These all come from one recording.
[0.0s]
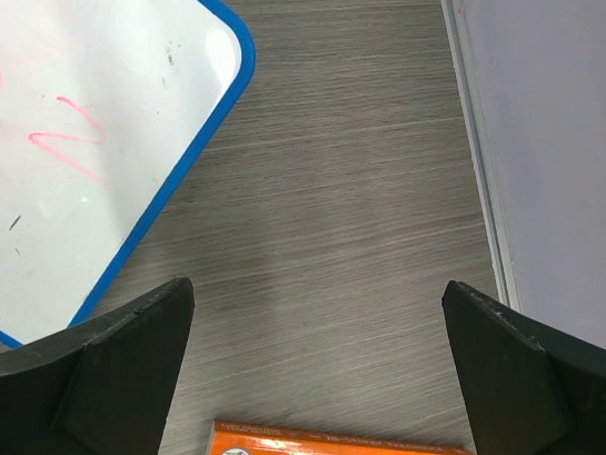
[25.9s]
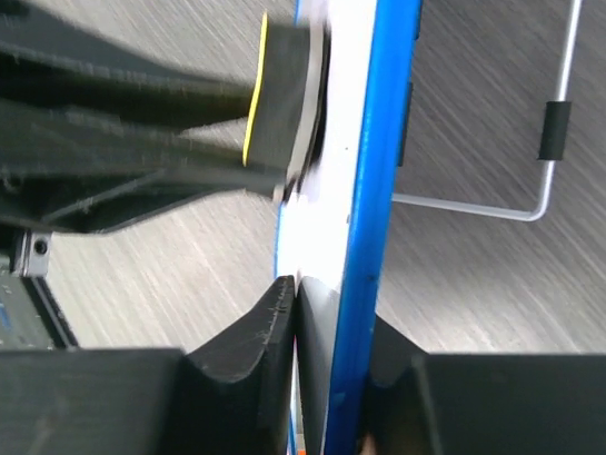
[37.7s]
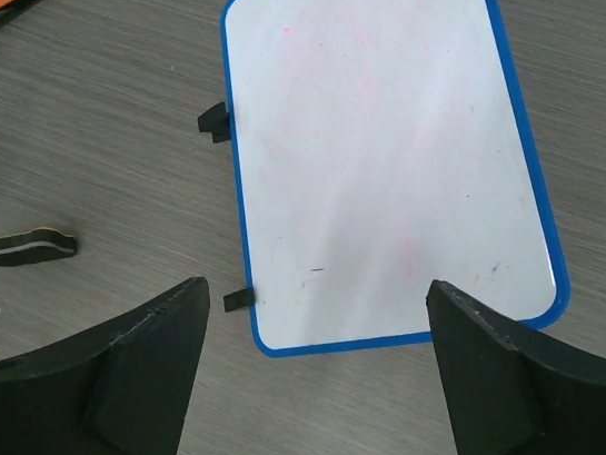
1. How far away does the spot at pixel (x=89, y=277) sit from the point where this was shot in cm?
38.5
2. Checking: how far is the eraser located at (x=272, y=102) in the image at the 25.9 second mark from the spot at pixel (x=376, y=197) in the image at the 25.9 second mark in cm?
5.3
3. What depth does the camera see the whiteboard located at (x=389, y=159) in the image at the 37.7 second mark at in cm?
26.3
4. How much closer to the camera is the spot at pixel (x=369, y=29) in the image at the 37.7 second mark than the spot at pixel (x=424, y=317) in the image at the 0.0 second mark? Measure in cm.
4.8
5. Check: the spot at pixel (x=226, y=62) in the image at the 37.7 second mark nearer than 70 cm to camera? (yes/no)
yes
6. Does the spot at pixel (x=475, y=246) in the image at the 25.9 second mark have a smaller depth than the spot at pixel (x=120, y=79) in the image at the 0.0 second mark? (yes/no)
no
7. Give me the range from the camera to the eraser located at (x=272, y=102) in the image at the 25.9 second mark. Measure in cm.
11.1
